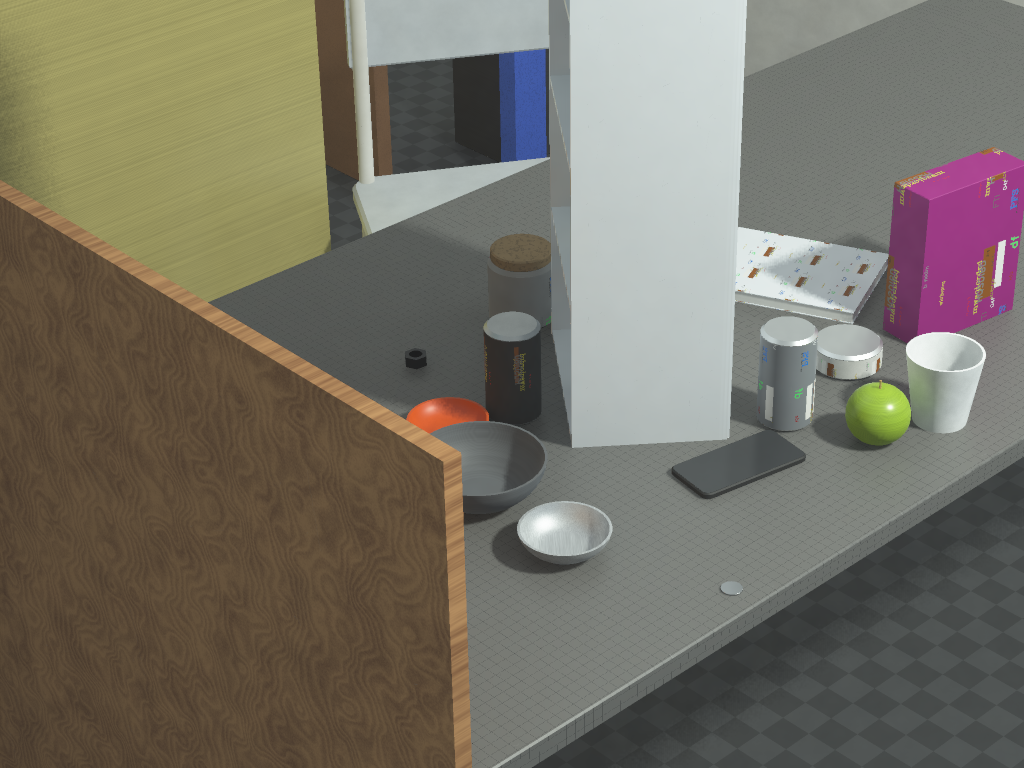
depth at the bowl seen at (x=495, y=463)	2.51 meters
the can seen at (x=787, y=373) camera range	2.53 meters
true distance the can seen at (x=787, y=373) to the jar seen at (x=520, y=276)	0.39 meters
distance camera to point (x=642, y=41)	2.30 meters
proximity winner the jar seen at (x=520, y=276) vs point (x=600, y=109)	Point (x=600, y=109)
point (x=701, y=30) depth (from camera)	2.30 meters
